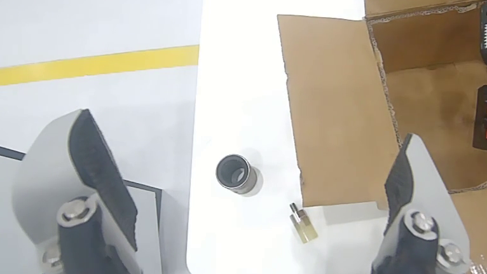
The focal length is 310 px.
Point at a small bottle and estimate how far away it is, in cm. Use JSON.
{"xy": [300, 220], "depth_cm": 46.9}
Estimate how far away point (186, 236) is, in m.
1.081
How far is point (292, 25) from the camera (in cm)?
36.2
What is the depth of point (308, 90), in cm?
33.7
